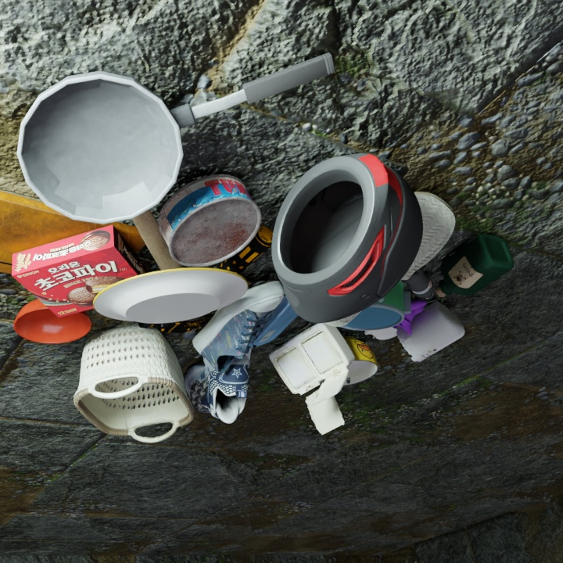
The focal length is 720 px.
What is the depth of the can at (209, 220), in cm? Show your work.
Opposite edges: (165, 242), (253, 201)
True size across the line of sight ≈ 12.8 cm
Size in pixels = √((253 − 165)² + (242 − 201)²) = 97 px
Depth = focal length × true size ÷ size in pixels = 720 × 12.8 ÷ 97 = 95.0 cm
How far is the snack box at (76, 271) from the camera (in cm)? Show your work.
Opposite edges: (24, 287), (133, 255)
True size across the line of sight ≈ 16.2 cm
Size in pixels = √((133 − 24)² + (287 − 255)²) = 114 px
Depth = focal length × true size ÷ size in pixels = 720 × 16.2 ÷ 114 = 102.3 cm
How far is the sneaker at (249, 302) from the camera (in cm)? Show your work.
Opposite edges: (200, 354), (277, 281)
True size across the line of sight ≈ 17.8 cm
Size in pixels = √((277 − 200)² + (354 − 281)²) = 106 px
Depth = focal length × true size ÷ size in pixels = 720 × 17.8 ÷ 106 = 120.9 cm
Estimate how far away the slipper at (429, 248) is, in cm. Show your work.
Opposite edges: (442, 199), (356, 329)
True size across the line of sight ≈ 23.1 cm
Size in pixels = √((442 − 356)² + (329 − 199)²) = 156 px
Depth = focal length × true size ÷ size in pixels = 720 × 23.1 ÷ 156 = 106.6 cm
